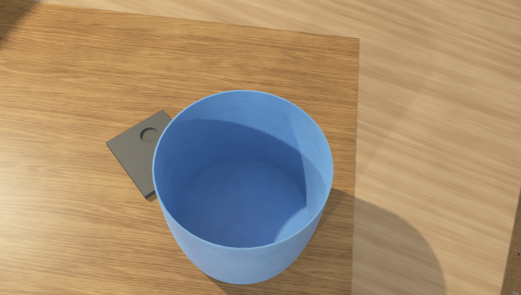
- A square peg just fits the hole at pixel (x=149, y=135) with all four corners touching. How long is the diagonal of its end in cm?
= 2.1
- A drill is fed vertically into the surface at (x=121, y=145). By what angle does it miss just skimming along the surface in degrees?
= 90
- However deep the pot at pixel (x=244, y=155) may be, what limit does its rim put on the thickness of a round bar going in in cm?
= 15.2
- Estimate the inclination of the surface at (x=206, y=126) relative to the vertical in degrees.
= 1
